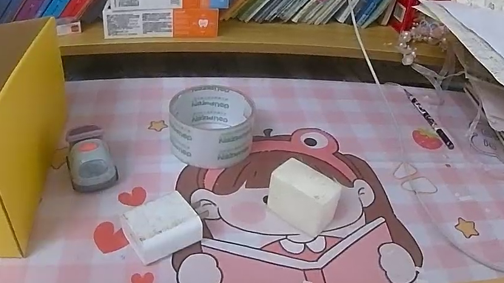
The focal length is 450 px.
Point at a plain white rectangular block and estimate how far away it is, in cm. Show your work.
Location: (302, 196)
Edge pixels: (270, 178), (333, 215)
Span in pixels = √((333 − 270)² + (215 − 178)²) = 73 px
True span ≈ 5.9 cm
Depth = focal length × true span ÷ span in pixels = 450 × 5.9 ÷ 73 = 36.4 cm
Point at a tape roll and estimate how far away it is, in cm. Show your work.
Location: (204, 141)
Edge pixels: (169, 126), (253, 126)
Span in pixels = 253 − 169 = 84 px
True span ≈ 7.7 cm
Depth = focal length × true span ÷ span in pixels = 450 × 7.7 ÷ 84 = 41.2 cm
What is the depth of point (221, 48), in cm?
55.0
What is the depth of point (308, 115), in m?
0.500
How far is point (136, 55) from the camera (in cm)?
64.1
